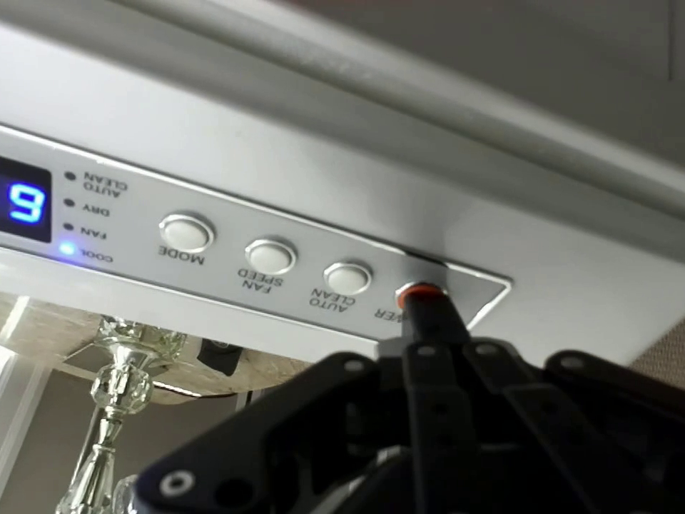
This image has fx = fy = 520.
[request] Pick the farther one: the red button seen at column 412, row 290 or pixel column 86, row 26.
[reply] the red button seen at column 412, row 290
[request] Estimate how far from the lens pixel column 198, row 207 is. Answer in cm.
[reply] 14.5 centimetres
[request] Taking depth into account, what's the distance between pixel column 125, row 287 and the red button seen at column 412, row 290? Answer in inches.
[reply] 3.7 inches
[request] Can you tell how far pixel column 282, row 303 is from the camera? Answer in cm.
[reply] 17.6 centimetres
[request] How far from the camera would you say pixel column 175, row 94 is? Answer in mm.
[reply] 121 millimetres
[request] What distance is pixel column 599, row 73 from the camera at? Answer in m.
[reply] 0.150 metres
